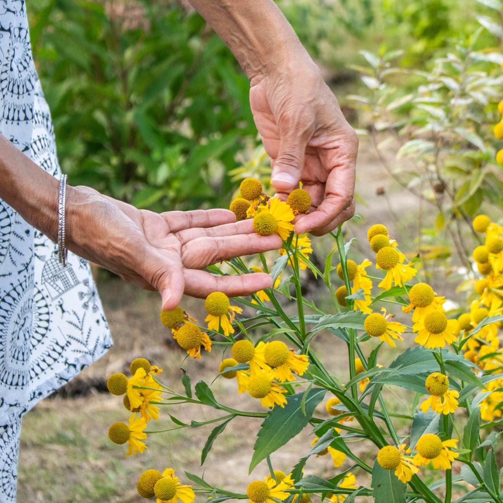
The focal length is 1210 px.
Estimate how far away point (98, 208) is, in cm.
84.6
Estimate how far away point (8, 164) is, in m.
0.828
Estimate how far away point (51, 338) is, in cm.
107.4
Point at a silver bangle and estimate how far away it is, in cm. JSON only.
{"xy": [62, 219], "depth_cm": 84.5}
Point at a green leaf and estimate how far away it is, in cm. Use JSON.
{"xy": [284, 423], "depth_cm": 83.4}
